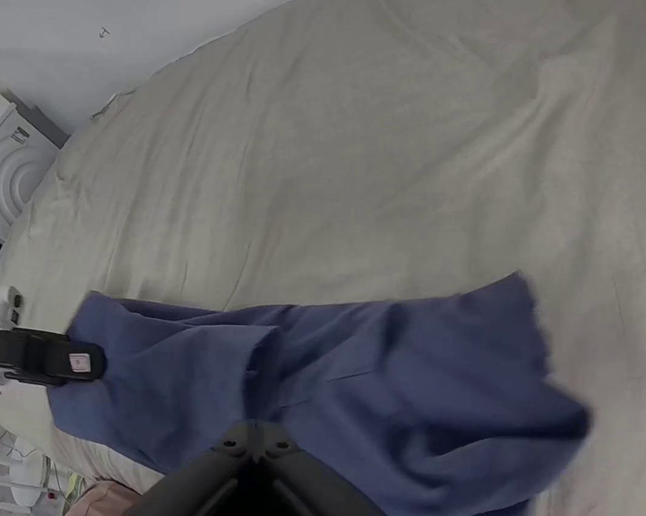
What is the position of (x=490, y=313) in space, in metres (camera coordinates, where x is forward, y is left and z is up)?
(0.211, -0.111, -0.035)

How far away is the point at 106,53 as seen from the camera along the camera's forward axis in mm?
1010

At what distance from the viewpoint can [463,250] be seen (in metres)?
0.253

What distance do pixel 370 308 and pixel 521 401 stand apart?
12.2cm

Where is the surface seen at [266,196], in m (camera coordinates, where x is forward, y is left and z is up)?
(0.372, 0.061, 0.068)

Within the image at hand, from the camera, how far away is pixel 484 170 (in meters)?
0.277

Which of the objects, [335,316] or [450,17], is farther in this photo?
[450,17]

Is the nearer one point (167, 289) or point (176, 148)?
point (167, 289)

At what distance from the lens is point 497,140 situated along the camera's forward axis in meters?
0.283

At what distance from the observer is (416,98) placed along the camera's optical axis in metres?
0.358

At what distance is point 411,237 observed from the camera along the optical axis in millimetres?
277

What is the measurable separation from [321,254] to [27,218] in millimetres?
1114

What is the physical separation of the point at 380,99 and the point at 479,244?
0.734 ft

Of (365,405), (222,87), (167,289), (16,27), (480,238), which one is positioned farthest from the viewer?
(16,27)

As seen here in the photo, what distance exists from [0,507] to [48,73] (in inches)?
74.69

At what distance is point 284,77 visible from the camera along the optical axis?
1.680 feet

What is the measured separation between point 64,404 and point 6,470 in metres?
1.599

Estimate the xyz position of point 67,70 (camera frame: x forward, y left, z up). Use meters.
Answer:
(1.044, 1.040, 0.837)

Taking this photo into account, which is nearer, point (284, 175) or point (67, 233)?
point (284, 175)

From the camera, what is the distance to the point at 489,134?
291 mm

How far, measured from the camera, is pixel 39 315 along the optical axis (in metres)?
0.477

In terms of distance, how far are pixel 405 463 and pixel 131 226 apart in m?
0.479

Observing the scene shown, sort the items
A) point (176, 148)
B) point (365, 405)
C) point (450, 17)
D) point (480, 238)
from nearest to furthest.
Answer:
point (365, 405)
point (480, 238)
point (450, 17)
point (176, 148)
